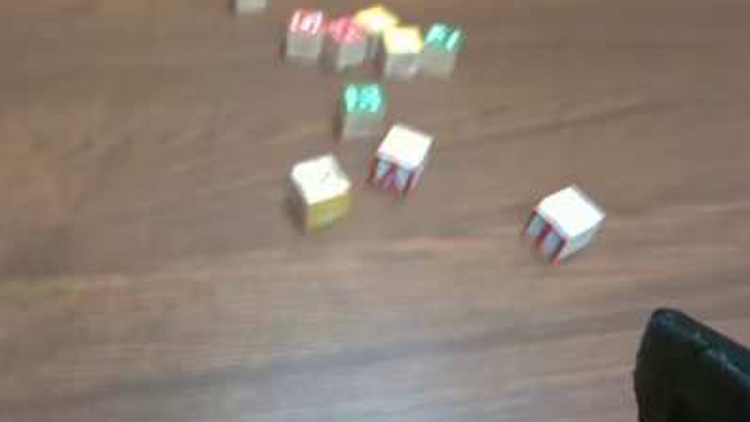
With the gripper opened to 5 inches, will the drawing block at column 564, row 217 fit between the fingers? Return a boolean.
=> true
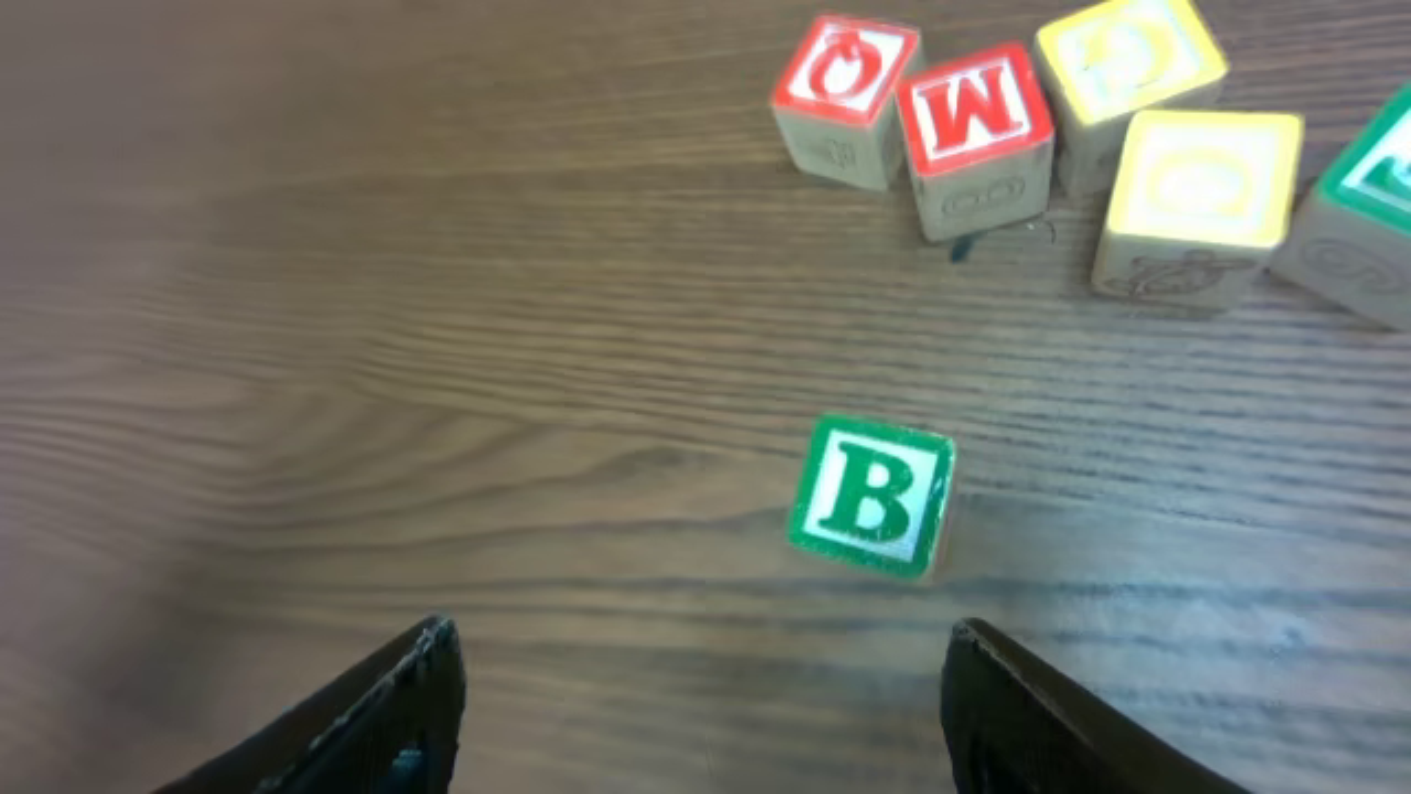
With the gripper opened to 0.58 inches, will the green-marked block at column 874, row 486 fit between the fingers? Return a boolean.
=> false
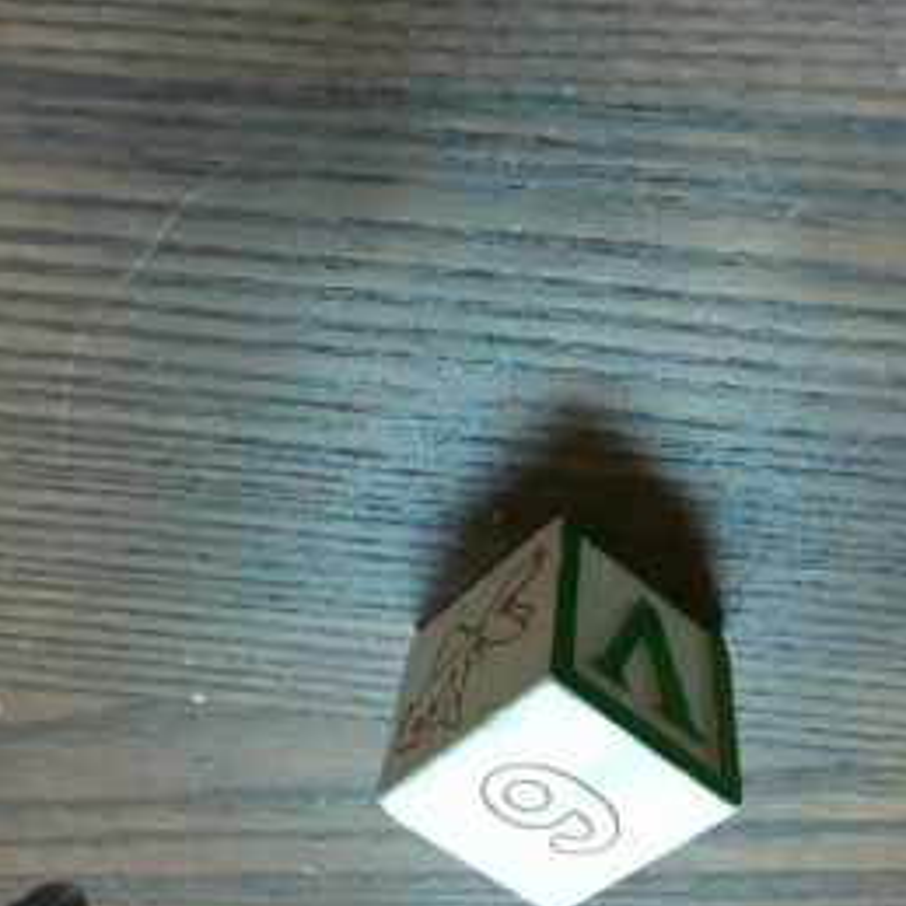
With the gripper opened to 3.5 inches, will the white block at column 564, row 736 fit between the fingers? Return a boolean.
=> true
